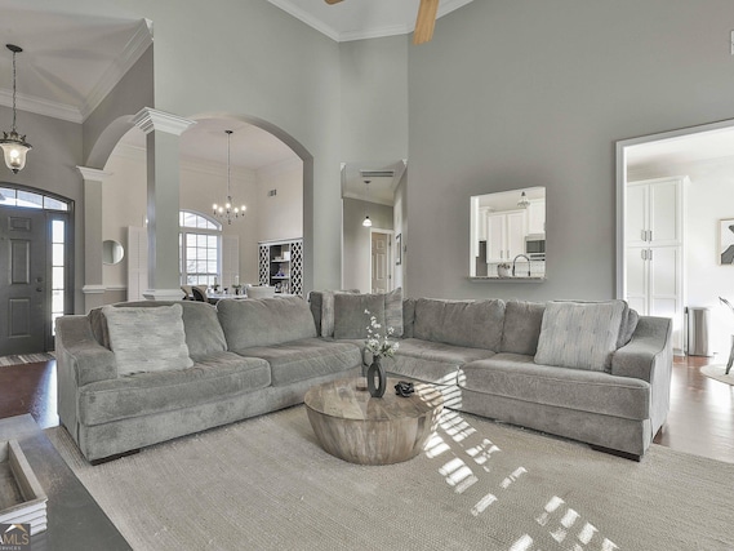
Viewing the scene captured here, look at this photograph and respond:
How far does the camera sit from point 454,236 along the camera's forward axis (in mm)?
5240

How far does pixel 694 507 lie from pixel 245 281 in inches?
353

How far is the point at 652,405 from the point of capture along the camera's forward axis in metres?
2.50

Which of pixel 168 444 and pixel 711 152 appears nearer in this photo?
pixel 168 444

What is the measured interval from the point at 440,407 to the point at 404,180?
13.3 ft

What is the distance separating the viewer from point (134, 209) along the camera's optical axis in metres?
7.68

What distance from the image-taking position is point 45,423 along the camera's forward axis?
303 centimetres

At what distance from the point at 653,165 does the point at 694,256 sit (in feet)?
4.73

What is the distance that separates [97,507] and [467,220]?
469 centimetres

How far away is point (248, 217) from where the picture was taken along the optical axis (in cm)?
973

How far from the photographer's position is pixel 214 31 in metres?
4.30

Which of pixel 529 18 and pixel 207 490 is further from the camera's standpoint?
pixel 529 18

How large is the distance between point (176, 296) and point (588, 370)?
353 cm

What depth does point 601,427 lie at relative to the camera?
99.9 inches

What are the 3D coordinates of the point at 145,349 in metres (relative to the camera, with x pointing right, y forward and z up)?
(-1.50, 2.76, -0.50)

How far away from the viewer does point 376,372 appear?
256cm

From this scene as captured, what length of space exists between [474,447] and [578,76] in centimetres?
391

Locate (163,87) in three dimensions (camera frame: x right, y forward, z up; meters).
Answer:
(-1.93, 3.87, 1.78)

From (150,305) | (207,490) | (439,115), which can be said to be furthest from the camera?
(439,115)

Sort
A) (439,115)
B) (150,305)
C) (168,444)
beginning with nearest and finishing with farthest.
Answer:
(168,444)
(150,305)
(439,115)

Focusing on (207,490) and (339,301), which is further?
(339,301)

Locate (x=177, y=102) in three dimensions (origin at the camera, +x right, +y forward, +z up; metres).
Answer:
(-1.84, 3.97, 1.68)

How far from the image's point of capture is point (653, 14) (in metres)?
3.88
